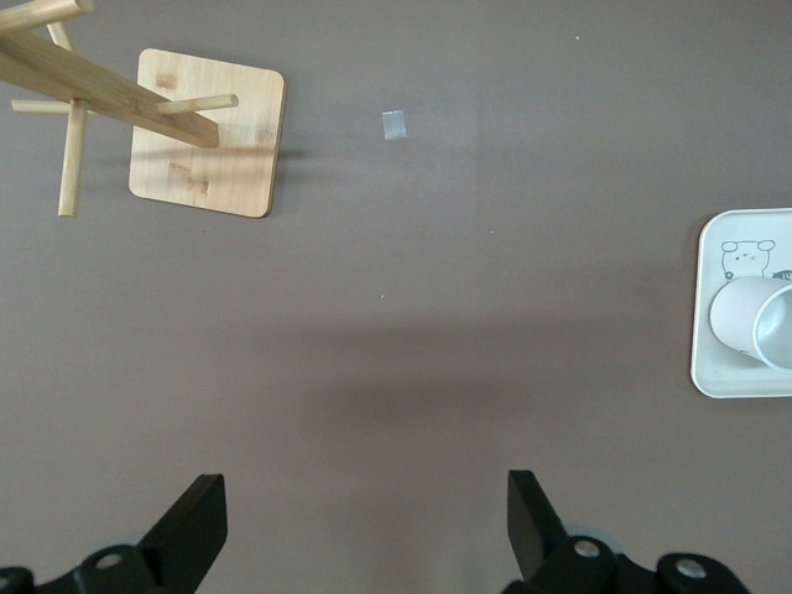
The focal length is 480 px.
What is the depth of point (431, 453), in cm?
59.2
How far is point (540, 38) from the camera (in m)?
0.513
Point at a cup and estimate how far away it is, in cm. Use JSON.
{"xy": [751, 308], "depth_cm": 51.7}
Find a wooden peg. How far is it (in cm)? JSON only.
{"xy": [218, 102], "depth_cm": 38.2}
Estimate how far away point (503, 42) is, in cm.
51.5
